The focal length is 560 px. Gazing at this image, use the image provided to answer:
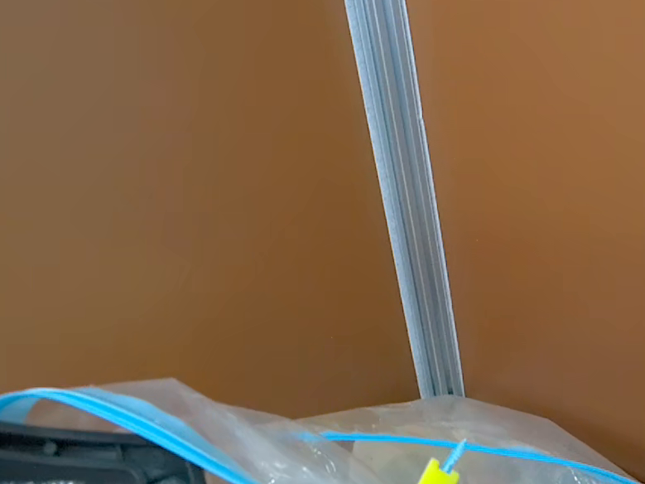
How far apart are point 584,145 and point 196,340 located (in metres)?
0.38

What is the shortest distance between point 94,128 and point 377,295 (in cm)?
33.4

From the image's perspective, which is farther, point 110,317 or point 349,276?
point 349,276

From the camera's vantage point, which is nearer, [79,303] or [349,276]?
[79,303]

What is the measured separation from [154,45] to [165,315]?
0.696ft

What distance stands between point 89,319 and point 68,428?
0.38m

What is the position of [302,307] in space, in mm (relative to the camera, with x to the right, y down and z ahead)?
(-20, 69, 597)

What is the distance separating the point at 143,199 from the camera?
499 millimetres

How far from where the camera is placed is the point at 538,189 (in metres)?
0.52

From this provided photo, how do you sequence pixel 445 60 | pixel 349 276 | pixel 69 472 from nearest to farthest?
pixel 69 472, pixel 445 60, pixel 349 276

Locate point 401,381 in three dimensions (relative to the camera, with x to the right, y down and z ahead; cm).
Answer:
(10.2, 16.8, 68.8)

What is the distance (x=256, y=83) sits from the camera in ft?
1.78

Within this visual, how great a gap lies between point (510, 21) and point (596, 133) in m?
0.12

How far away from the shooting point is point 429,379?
2.275 feet

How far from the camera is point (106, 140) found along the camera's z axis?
1.573 ft

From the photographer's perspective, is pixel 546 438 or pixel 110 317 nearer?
pixel 110 317

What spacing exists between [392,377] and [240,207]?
0.28 m

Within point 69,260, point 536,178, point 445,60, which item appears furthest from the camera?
point 445,60

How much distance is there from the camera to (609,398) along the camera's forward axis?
51.3cm

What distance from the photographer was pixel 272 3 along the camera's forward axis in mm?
544

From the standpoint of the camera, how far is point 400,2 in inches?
22.81

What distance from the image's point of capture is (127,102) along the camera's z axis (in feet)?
1.59

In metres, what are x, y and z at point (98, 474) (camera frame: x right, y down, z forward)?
(-0.052, 0.051, 0.128)
